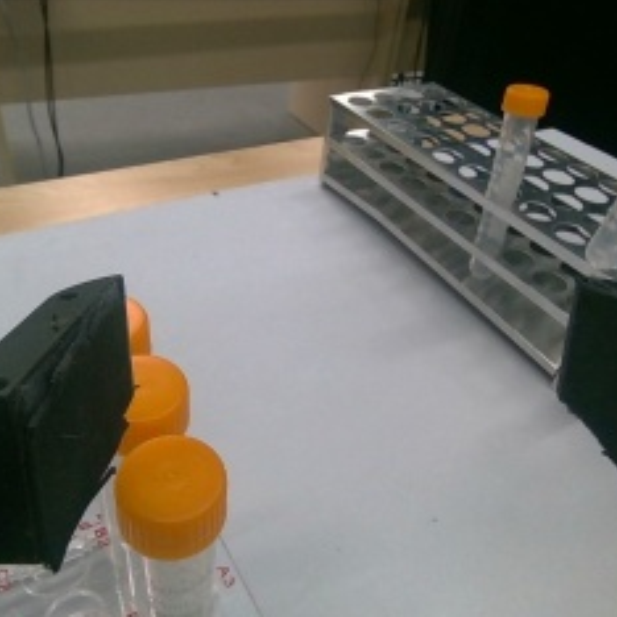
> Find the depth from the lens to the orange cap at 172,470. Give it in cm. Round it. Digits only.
11
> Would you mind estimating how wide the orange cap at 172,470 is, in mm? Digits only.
20
